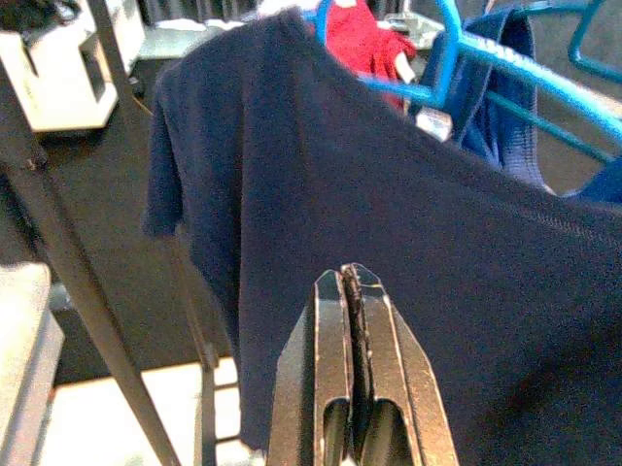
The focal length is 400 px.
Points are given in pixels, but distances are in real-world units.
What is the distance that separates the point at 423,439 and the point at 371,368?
0.046ft

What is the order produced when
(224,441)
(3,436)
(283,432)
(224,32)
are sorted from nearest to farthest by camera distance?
(283,432) → (224,32) → (3,436) → (224,441)

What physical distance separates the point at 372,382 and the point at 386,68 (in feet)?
4.268

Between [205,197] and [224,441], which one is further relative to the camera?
[224,441]

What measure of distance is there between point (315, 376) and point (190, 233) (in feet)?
0.978

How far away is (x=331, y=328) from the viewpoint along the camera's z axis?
8.1cm

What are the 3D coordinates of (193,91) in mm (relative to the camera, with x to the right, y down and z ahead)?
(-83, -96, 271)

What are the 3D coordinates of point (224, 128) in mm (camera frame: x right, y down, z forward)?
(-63, -71, 274)

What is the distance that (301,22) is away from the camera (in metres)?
0.212

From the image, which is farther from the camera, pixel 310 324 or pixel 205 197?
pixel 205 197

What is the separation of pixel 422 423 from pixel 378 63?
4.319ft

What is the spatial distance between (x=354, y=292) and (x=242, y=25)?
0.205 meters

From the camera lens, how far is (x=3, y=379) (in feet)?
1.890

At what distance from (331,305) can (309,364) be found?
0.015m

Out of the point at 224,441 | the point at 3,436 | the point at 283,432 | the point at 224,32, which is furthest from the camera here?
the point at 224,441

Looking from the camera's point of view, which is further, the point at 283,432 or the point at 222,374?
the point at 222,374

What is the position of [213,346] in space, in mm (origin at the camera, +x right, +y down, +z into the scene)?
(-241, 275, 931)

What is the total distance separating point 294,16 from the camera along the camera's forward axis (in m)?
0.213

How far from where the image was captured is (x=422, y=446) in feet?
0.208

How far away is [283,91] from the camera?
0.233 m

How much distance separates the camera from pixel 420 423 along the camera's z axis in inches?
2.57

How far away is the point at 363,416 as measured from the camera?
7.2cm

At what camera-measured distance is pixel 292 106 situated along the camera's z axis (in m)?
0.234
